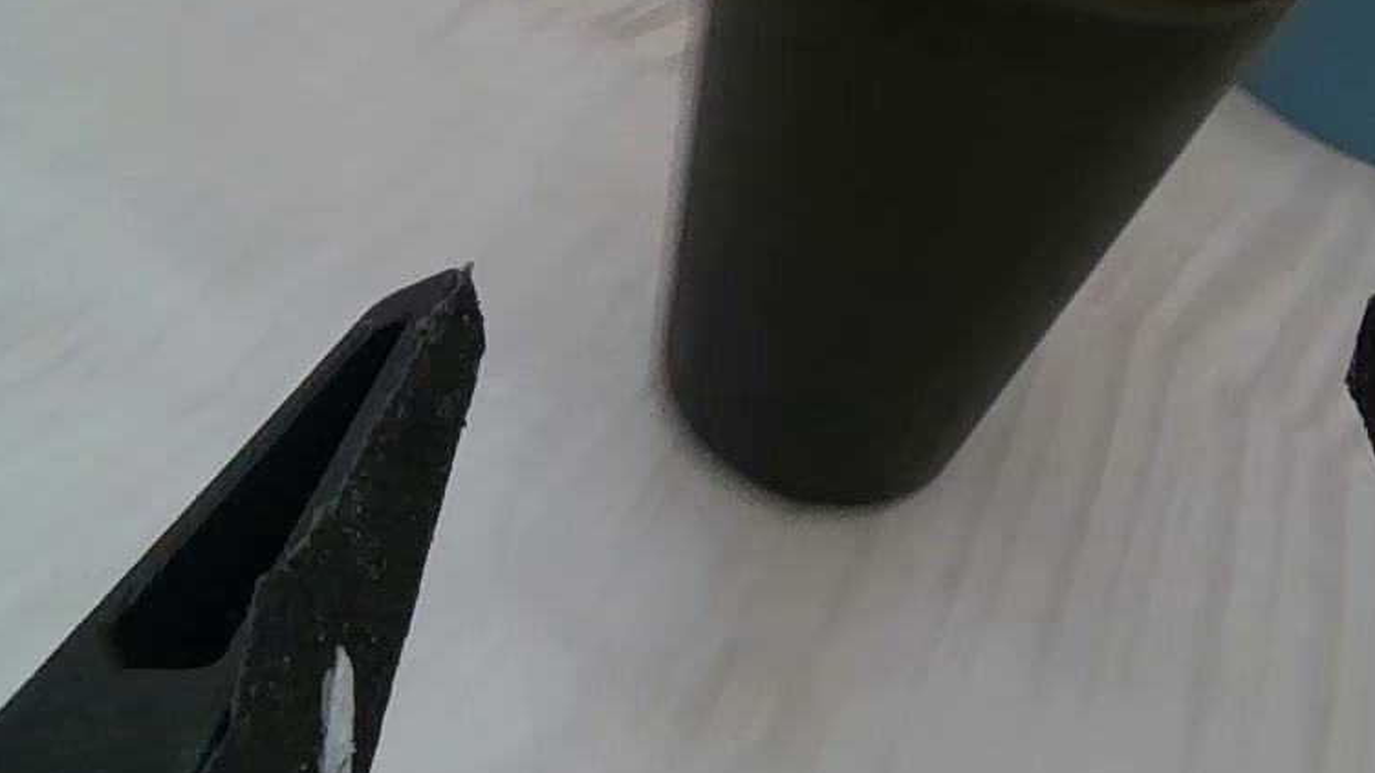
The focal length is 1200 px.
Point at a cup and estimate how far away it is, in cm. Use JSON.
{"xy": [947, 81], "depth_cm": 15.0}
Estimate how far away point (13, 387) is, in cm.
19.9
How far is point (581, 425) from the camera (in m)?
0.22
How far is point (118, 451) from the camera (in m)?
0.20
